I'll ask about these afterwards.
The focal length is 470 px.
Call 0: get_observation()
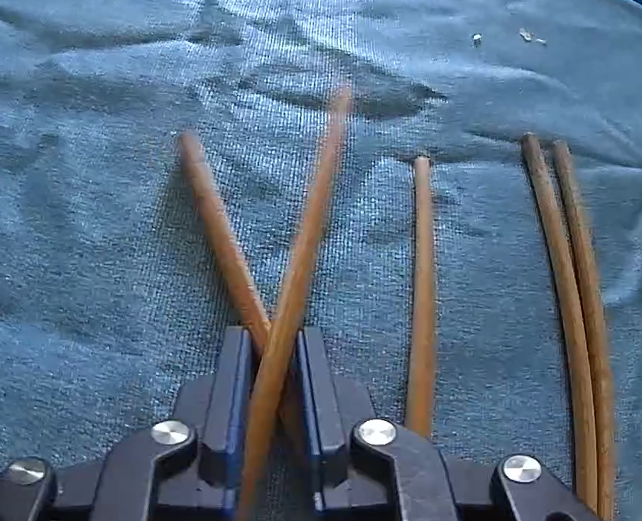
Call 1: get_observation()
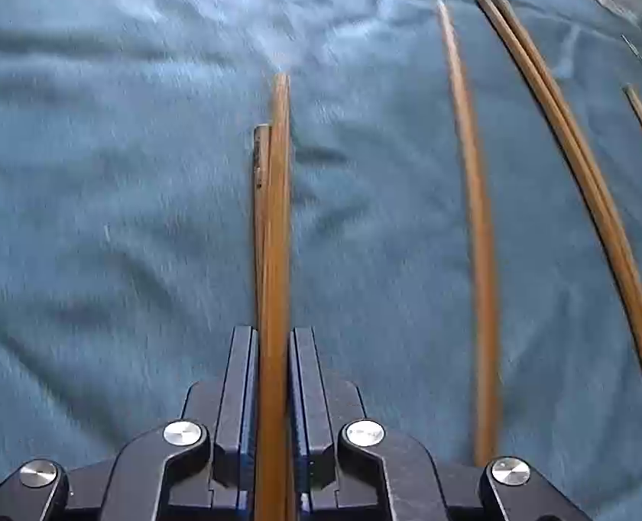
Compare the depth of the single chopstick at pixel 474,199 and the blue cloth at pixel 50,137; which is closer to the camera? the blue cloth
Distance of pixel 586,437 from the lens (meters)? 0.142 m
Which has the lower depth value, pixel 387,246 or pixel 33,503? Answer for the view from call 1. pixel 33,503
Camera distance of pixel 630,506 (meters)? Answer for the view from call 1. 0.133 m
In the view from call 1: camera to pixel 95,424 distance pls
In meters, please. 0.110 m
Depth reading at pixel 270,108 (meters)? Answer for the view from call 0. 0.167 m
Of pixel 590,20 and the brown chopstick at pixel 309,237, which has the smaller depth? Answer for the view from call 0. the brown chopstick at pixel 309,237
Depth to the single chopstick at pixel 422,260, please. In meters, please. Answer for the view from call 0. 0.151 m
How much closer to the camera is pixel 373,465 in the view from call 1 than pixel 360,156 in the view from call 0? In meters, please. 0.090 m
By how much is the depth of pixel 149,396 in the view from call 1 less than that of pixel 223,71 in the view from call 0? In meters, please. 0.053 m
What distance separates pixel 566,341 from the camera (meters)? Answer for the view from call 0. 0.150 m
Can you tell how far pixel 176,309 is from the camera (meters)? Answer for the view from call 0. 0.131 m
